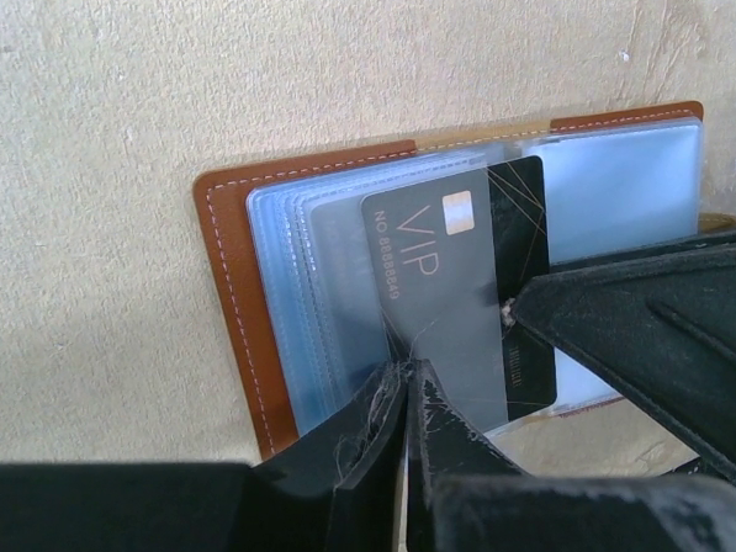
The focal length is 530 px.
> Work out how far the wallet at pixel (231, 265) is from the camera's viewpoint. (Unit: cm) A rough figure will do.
The depth of the wallet at pixel (231, 265) is 14 cm.
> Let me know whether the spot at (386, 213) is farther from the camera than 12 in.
no
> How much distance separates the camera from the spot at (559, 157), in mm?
The distance between the lens and the spot at (559, 157) is 149 mm.
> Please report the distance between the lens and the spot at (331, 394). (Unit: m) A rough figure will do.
From where the picture was taken, the spot at (331, 394) is about 0.15 m away.
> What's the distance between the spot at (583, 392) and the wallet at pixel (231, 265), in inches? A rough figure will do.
Taking depth into account, the spot at (583, 392) and the wallet at pixel (231, 265) are 5 in apart.
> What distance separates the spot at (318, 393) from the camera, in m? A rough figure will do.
The distance between the lens and the spot at (318, 393) is 0.15 m.
